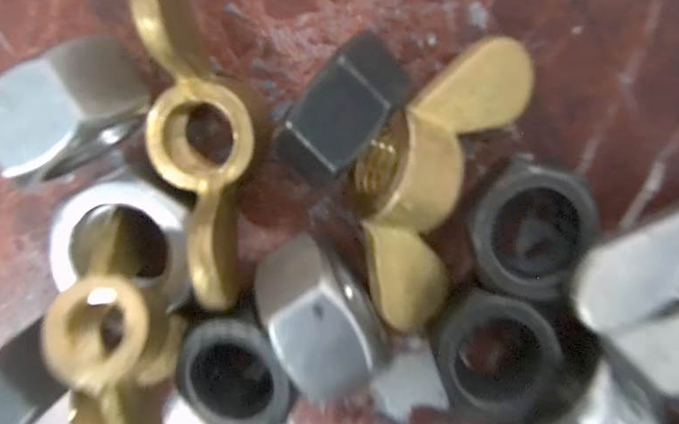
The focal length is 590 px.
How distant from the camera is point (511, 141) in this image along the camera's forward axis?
0.104 meters

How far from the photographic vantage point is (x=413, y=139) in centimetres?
8.8

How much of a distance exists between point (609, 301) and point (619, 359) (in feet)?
0.037

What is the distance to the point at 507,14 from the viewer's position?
10.0 centimetres

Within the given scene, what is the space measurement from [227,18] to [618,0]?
0.068 metres

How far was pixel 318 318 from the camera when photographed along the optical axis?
0.088 m

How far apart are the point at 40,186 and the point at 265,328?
5.3 cm

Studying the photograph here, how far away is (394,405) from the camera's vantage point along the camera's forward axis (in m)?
0.114

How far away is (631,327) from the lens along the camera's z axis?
9.8 cm

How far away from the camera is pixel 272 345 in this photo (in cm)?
9.0

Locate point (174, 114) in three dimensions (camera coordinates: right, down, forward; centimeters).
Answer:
(-2.6, -1.5, 9.6)

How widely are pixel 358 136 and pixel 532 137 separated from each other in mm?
36

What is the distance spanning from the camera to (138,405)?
0.317ft

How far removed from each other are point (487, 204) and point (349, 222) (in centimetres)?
2.6

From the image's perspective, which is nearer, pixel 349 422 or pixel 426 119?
pixel 426 119

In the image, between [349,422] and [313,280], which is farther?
[349,422]

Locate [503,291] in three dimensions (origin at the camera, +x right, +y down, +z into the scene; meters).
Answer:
(0.027, 0.012, 0.097)

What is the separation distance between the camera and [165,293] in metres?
0.099

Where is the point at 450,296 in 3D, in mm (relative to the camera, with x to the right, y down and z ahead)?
(20, 14, 106)
